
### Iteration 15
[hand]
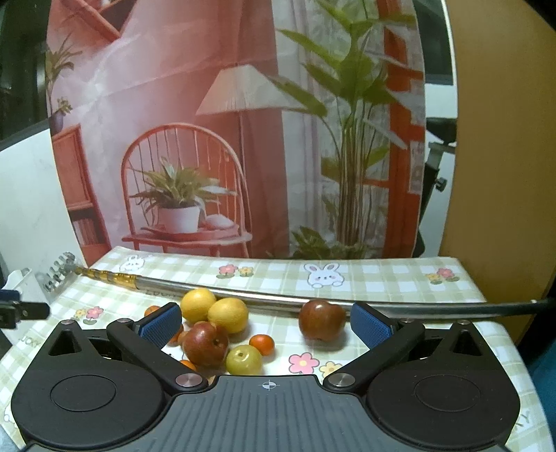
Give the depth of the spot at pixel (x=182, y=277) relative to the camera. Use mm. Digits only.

532

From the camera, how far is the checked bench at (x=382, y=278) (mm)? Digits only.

469


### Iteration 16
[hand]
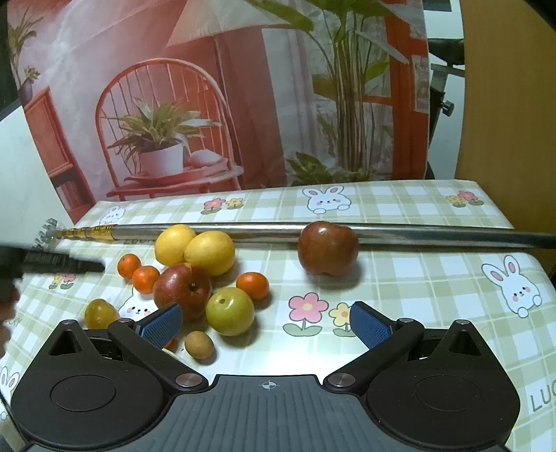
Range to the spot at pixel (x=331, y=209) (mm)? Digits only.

391

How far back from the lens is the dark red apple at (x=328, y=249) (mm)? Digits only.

255

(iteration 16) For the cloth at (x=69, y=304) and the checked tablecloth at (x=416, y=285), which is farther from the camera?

cloth

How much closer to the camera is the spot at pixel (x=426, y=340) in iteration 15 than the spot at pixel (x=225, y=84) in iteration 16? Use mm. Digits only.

443


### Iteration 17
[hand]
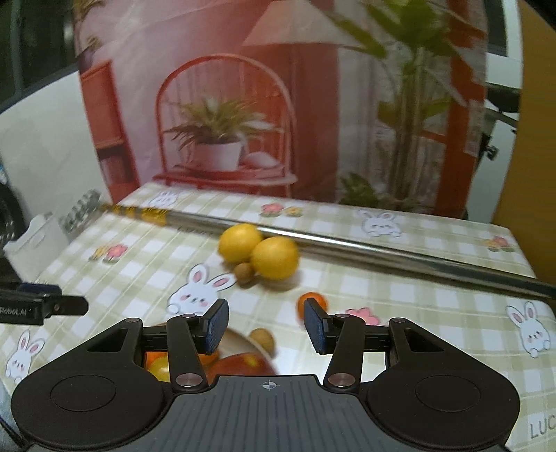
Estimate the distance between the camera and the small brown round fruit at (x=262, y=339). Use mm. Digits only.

247

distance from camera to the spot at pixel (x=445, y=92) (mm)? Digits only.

427

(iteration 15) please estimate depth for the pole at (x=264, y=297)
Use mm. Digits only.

417

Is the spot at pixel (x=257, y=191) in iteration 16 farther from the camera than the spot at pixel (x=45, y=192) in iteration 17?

nope

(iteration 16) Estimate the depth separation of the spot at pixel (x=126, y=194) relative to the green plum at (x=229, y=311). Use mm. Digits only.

505

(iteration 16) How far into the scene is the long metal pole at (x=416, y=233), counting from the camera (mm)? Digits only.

282

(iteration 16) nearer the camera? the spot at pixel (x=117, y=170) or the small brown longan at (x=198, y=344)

small brown longan at (x=198, y=344)

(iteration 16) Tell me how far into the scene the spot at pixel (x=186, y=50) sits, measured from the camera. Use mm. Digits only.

459

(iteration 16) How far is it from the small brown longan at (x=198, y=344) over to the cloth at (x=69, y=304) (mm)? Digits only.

267

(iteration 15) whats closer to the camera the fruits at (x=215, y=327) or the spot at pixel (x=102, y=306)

fruits at (x=215, y=327)

